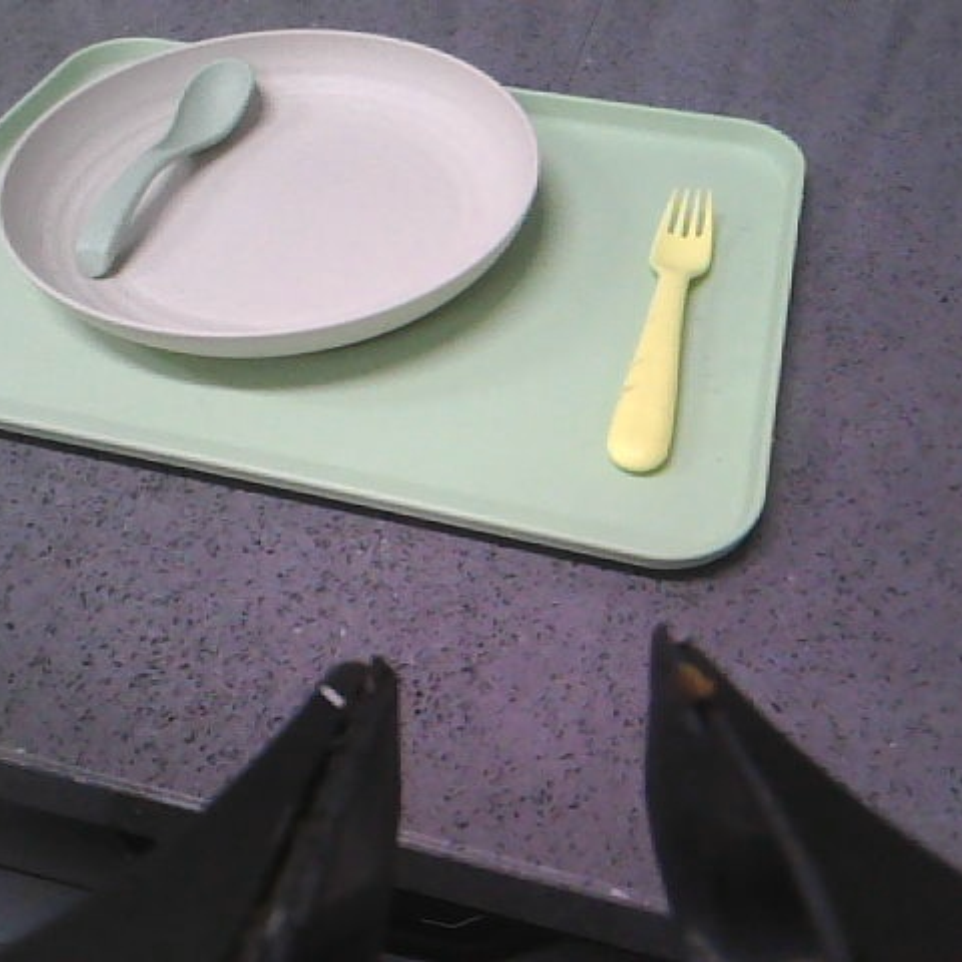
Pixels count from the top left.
vertical distance from gripper axis to the plate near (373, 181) (end-effector frame), in centimetres? Answer: 3.0 up
Where's the green tray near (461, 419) relative to the claw, left or right? Answer: left
How far must the fingertips go to be at the fork, in centimetres? Just the number. Answer: 23.8
